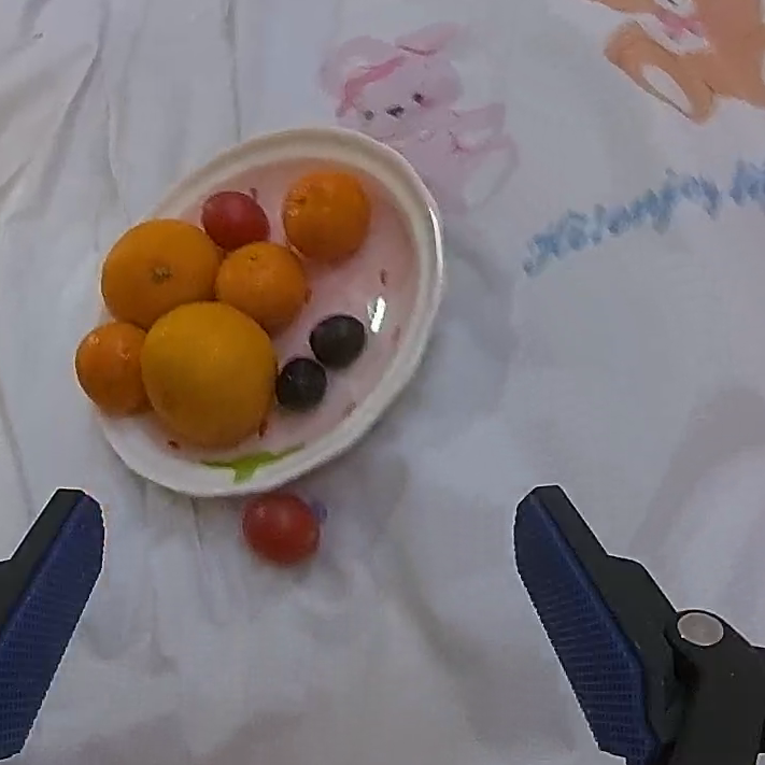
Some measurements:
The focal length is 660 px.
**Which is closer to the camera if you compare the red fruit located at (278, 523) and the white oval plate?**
When the red fruit located at (278, 523) and the white oval plate are compared by distance to the camera, the closer is the red fruit.

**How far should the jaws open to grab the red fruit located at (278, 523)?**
Edge to edge, the red fruit located at (278, 523) spans 3.1 centimetres.

